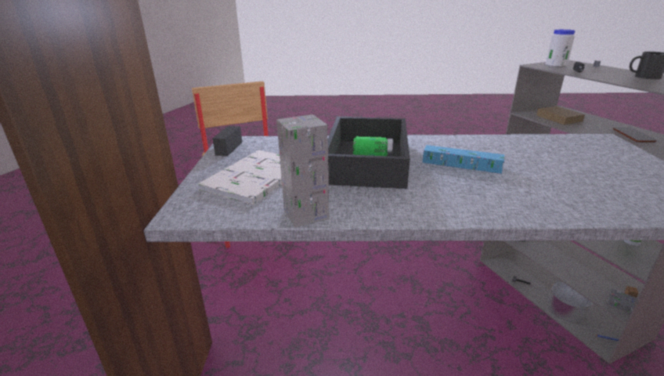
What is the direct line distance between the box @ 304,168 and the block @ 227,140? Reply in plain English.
Roughly 17.4 inches in a straight line.
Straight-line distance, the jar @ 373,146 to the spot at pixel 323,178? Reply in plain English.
approx 11.6 inches
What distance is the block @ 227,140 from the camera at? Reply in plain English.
Looks like 42.0 inches.
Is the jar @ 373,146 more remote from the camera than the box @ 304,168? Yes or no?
Yes
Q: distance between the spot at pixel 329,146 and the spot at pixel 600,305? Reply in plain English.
About 53.5 inches, straight-line.
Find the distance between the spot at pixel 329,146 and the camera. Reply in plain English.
Roughly 36.7 inches.
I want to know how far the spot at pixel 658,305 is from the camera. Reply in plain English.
58.8 inches.
